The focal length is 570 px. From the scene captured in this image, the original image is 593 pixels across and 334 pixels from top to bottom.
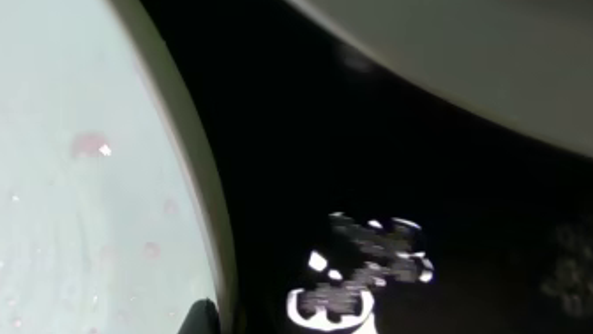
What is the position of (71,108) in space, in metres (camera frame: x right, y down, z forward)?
(-0.040, -0.010, 0.098)

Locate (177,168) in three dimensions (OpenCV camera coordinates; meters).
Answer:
(-0.021, 0.000, 0.097)

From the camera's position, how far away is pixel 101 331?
0.115 meters

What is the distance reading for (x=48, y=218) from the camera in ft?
0.354

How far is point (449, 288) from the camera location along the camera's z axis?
0.109m

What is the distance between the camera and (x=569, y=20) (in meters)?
0.087

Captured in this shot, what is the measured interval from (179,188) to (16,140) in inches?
1.37

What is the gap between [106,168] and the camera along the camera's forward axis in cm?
10.0

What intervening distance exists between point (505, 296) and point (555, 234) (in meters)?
0.014

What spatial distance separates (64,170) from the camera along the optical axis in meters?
0.103

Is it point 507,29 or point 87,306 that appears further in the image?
point 87,306

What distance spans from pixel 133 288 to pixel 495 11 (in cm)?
7.9

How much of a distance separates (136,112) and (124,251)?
28 millimetres

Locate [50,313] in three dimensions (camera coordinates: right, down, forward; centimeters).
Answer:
(-5.2, 3.1, 11.7)

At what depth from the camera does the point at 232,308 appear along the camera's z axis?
93mm

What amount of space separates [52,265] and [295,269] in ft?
0.162

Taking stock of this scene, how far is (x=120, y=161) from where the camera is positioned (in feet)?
0.325

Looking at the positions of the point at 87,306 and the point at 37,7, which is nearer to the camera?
the point at 37,7

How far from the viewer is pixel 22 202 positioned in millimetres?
108
